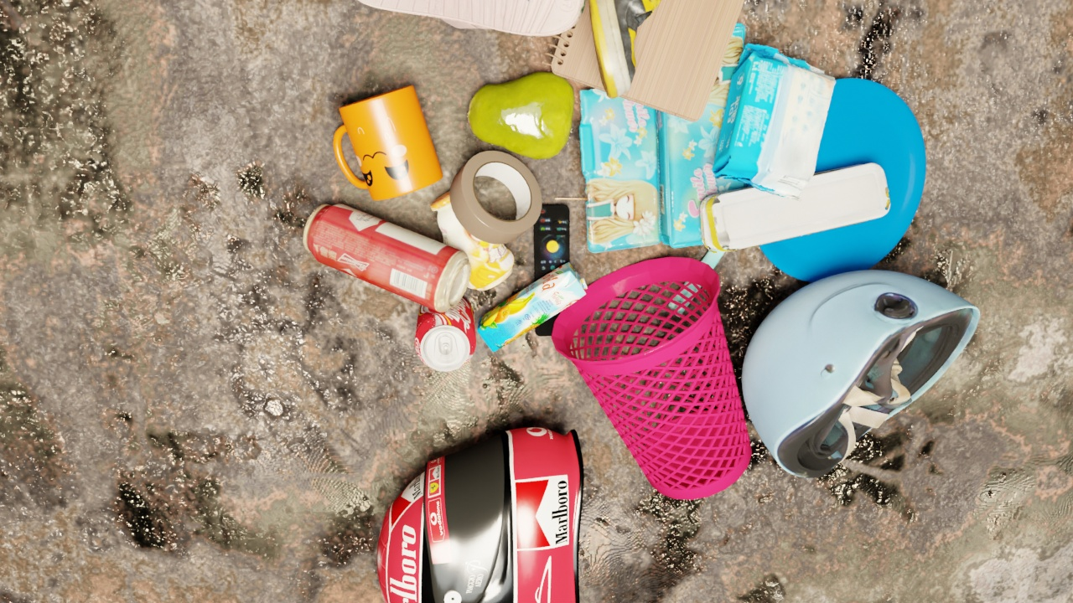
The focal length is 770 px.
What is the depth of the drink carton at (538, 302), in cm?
84.6
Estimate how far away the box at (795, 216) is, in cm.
82.1
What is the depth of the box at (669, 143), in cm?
81.2
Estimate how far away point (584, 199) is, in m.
0.842
